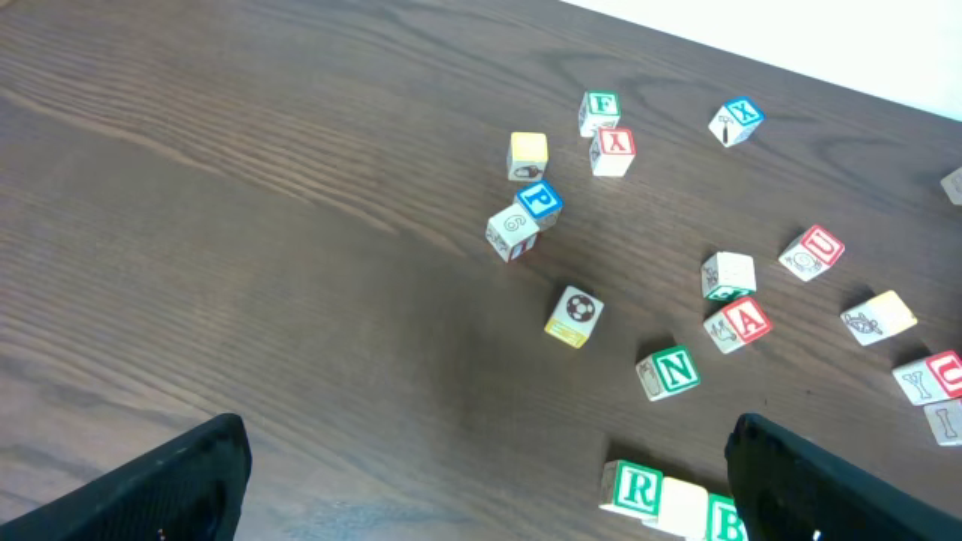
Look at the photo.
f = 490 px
If an outpainting tool extended the scene outward past the plain-sided block seen at x=880, y=317, away from the pale block seen at x=726, y=269, which border would grow, left or right?
Answer:
right
If a robot misplaced the plain-sided block seen at x=880, y=317 onto the pale block seen at x=726, y=269's location, which direction in the image fixes it, left or right?
Answer:
right
